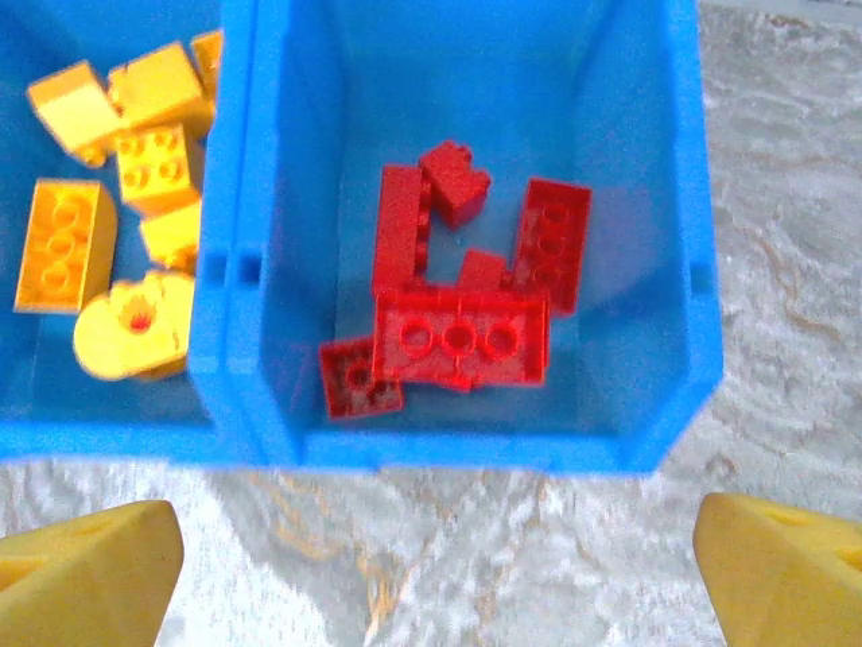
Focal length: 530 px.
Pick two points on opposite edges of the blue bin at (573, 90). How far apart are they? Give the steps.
Actual span: about 15.3 cm
Edge pixels: (235, 236), (713, 236)
Span in pixels = 713 - 235 = 478 px
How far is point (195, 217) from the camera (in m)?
0.246
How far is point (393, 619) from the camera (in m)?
0.251
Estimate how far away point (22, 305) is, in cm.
24.4
